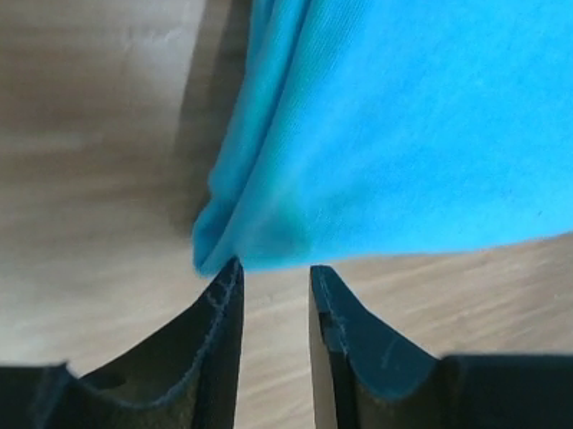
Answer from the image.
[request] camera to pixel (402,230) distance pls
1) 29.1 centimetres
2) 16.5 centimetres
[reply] 2
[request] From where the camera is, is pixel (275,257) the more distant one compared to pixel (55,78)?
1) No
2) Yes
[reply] 2
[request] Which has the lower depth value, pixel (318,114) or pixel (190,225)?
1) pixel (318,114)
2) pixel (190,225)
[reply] 1
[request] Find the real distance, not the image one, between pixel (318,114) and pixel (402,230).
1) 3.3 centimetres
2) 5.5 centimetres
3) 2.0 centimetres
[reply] 2
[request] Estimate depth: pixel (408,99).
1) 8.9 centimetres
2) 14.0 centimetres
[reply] 2
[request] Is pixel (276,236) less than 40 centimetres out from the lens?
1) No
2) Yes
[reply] 2
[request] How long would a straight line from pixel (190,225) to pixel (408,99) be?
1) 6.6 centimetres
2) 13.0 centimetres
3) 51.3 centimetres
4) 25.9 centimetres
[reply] 1
